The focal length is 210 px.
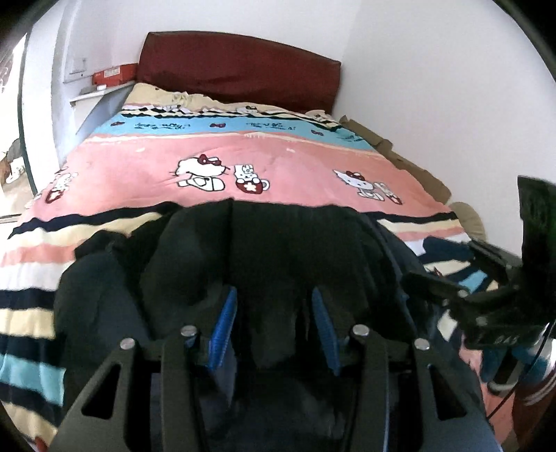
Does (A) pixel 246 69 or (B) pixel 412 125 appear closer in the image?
(B) pixel 412 125

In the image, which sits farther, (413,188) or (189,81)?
(189,81)

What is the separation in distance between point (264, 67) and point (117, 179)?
49.23 inches

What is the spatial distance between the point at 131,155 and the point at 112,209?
28.1cm

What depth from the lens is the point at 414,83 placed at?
76.9cm

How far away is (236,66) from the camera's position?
105.7cm

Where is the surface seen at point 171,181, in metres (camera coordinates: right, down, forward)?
(-0.238, -0.119, 0.441)

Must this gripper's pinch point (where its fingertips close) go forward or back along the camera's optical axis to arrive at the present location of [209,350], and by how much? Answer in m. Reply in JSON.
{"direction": "back", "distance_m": 0.061}

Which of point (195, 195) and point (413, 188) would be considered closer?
point (195, 195)

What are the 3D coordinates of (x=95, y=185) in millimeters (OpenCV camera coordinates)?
(-426, -114, 363)

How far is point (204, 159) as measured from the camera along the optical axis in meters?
0.57

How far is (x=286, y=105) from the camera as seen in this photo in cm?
133.9

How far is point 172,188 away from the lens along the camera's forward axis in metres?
0.42

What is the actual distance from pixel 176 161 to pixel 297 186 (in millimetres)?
352

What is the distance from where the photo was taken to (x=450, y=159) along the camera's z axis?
2.285 feet

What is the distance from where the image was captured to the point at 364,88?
113.1cm

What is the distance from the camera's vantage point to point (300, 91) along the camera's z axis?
1.30m

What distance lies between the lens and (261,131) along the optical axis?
891 millimetres

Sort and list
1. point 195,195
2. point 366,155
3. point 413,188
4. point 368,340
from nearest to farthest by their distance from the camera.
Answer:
point 368,340 < point 195,195 < point 413,188 < point 366,155

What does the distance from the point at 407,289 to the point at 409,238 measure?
19.29 inches

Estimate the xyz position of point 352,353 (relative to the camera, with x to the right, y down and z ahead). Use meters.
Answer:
(0.030, 0.046, 0.069)

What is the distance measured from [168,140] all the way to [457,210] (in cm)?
121.1

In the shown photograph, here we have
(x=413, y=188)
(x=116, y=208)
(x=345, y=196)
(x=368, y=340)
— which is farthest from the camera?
(x=413, y=188)

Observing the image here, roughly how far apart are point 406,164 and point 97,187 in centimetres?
127.5

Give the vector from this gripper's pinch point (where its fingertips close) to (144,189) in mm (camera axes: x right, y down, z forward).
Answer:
(-284, -130, 268)

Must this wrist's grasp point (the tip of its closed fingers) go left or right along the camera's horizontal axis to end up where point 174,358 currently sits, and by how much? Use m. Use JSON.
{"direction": "left", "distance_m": 0.033}

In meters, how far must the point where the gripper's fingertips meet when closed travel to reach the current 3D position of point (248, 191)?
0.41
